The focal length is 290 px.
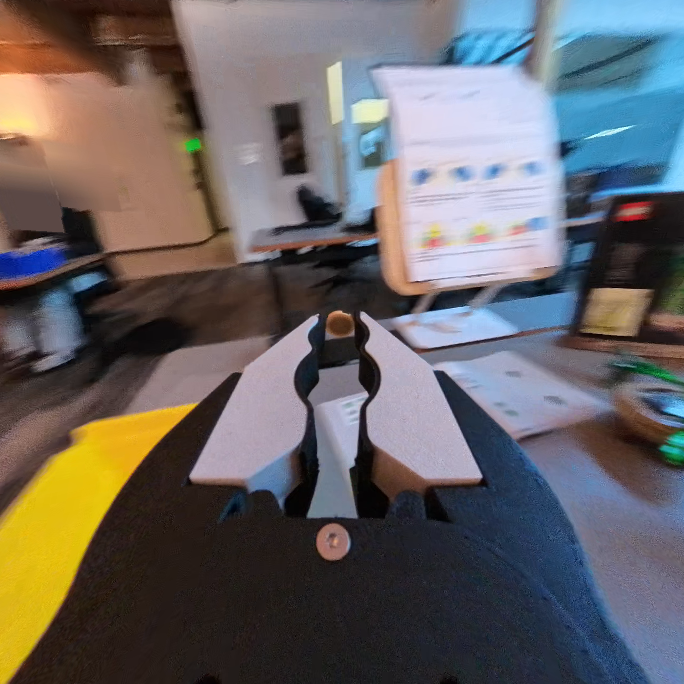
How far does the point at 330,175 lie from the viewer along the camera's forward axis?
3.993 metres

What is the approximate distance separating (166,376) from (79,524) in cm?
33.6

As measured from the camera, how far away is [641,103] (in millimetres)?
3959

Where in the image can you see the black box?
[636, 266]

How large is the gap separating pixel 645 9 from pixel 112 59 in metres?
7.409

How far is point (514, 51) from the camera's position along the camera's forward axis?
3.416 metres

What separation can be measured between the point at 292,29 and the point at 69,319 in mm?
3838

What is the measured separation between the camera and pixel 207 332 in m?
2.417

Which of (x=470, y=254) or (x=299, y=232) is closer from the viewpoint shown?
(x=470, y=254)

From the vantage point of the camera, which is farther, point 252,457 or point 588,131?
point 588,131

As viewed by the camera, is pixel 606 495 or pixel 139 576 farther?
pixel 606 495

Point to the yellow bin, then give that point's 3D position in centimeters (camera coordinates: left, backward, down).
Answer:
[48,518], at (25.0, -24.4, 15.0)

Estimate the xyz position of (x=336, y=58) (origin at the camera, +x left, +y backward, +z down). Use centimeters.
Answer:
(6.6, -342.3, -338.0)

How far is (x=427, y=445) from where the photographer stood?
0.232 ft

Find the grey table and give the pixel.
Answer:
(577, 518)

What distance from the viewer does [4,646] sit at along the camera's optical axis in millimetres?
196

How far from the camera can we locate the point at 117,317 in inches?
111.80

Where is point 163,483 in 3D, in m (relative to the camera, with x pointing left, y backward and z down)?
(0.039, -0.063, 0.031)

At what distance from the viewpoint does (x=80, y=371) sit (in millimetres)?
2036

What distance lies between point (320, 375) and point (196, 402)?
218 mm

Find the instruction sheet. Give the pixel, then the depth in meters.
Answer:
(470,177), 0.507 meters
